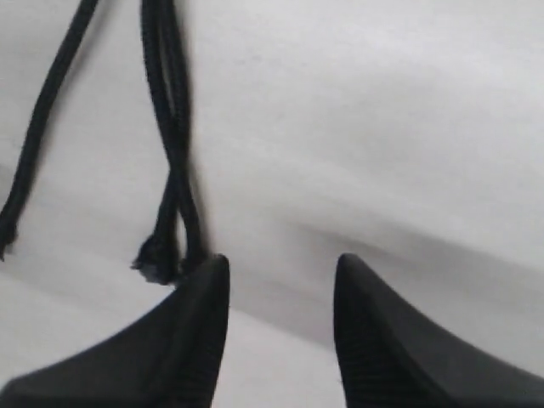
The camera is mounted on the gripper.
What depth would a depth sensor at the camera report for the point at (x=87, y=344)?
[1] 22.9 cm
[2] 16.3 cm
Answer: [1]
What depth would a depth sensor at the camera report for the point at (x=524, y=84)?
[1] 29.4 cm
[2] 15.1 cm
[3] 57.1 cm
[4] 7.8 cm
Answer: [2]
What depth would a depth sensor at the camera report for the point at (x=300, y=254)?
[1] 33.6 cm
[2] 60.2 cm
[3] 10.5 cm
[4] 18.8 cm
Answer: [4]
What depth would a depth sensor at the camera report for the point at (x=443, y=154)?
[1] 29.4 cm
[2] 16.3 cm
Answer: [2]
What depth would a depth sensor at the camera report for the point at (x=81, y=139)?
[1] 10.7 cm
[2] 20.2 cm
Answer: [2]
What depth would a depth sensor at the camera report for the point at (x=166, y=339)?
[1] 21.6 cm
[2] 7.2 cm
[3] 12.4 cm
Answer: [2]
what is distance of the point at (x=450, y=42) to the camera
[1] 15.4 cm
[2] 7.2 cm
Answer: [1]
